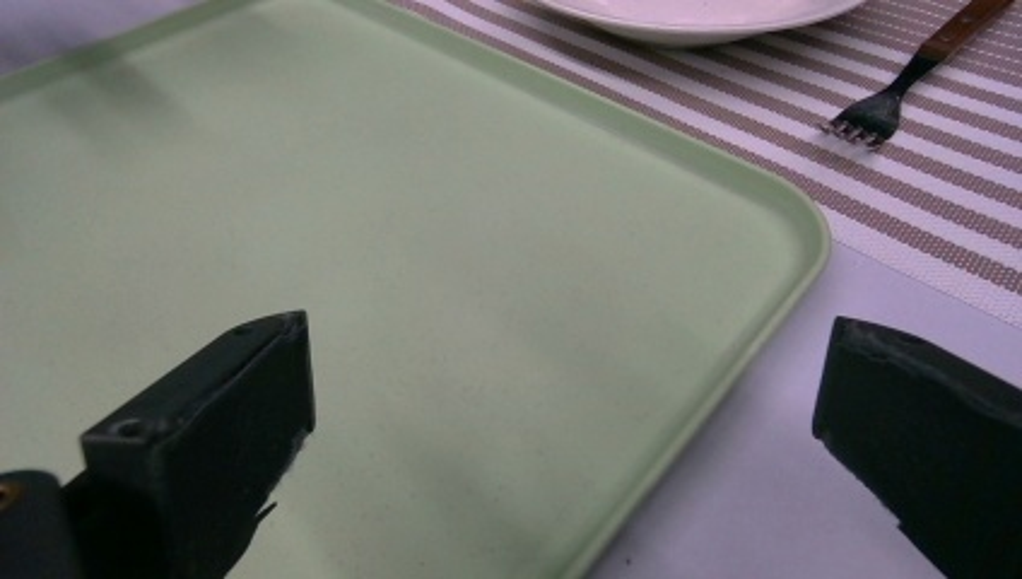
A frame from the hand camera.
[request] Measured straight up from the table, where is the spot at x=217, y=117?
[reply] 0.0 centimeters
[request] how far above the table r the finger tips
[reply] 5.6 centimeters
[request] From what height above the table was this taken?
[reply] 15.0 centimeters
